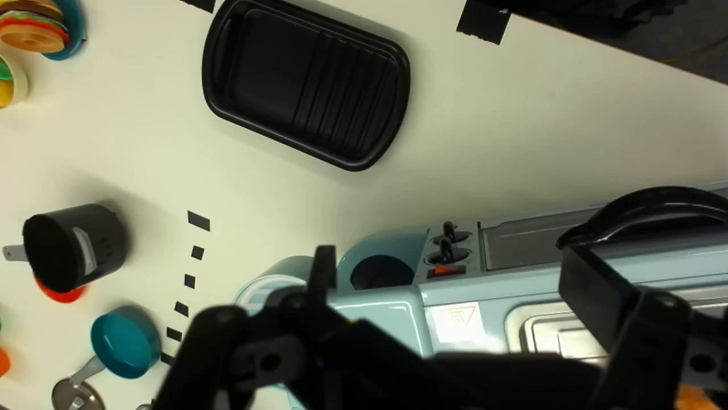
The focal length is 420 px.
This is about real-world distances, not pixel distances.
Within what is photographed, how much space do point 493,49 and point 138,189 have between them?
0.52 metres

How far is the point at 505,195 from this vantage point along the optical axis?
19.19 inches

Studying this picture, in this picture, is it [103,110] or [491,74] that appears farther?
[103,110]

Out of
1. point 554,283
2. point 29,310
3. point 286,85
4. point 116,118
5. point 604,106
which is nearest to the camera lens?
point 554,283

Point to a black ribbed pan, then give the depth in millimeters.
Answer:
(307,79), 512 millimeters

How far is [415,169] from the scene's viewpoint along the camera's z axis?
1.660 feet

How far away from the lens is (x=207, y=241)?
1.972 ft

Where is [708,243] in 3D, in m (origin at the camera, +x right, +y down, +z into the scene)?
(0.208, 0.022, 0.253)

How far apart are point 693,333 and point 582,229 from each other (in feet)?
0.63

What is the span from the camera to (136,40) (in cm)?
55.2

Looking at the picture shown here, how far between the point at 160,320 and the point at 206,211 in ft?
0.68

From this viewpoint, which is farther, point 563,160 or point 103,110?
point 103,110

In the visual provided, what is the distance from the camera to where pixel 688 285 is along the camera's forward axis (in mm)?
250

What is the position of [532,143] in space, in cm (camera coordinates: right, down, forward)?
(18.7, -7.0, 46.8)

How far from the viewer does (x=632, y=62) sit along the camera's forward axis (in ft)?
1.40

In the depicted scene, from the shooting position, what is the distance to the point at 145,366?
65.9cm

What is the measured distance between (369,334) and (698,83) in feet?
1.60

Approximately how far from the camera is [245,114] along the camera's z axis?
0.53 metres
